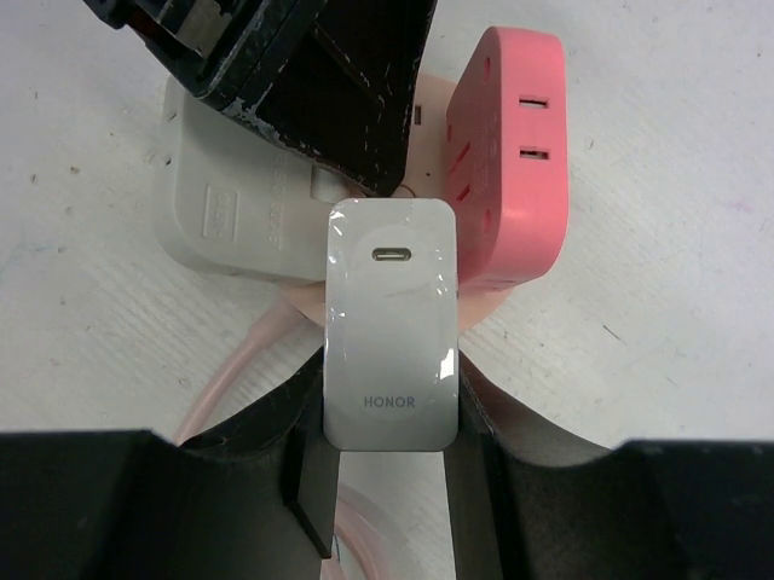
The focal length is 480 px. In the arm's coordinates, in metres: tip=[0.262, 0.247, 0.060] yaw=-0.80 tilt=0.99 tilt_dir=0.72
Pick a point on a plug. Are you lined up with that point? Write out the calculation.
Plug: at (240, 206)
Where the gripper would land if it went straight down: (392, 354)
Offset right in the picture ≈ -0.043 m
Offset up in the picture ≈ 0.040 m
Picture right, in the arm's axes = (cos(yaw), sin(yaw)) = (cos(-0.80), sin(-0.80)) = (0.697, -0.717)
Picture up, in the arm's axes = (-sin(yaw), cos(yaw)) = (0.717, 0.697)
Move = offset right * picture right + offset up * picture up = -0.043 * (0.697, -0.717) + 0.040 * (0.717, 0.697) = (-0.001, 0.059) m
New position = tip + move = (0.262, 0.247) + (-0.001, 0.059) = (0.261, 0.306) m
Length of the move = sqrt((-0.001)^2 + 0.059^2) = 0.059 m
Lined up (within 0.02 m)? 0.059 >= 0.02, so no
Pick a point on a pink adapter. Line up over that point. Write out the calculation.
Pink adapter: at (506, 187)
Where the gripper would land if it went straight down: (392, 354)
Offset right in the picture ≈ 0.023 m
Offset up in the picture ≈ 0.038 m
Picture right, in the arm's axes = (cos(yaw), sin(yaw)) = (cos(-0.80), sin(-0.80)) = (0.697, -0.717)
Picture up, in the arm's axes = (-sin(yaw), cos(yaw)) = (0.717, 0.697)
Move = offset right * picture right + offset up * picture up = 0.023 * (0.697, -0.717) + 0.038 * (0.717, 0.697) = (0.043, 0.010) m
New position = tip + move = (0.262, 0.247) + (0.043, 0.010) = (0.305, 0.257) m
Length of the move = sqrt(0.043^2 + 0.010^2) = 0.044 m
Already lined up (within 0.02 m)? 0.044 >= 0.02, so no
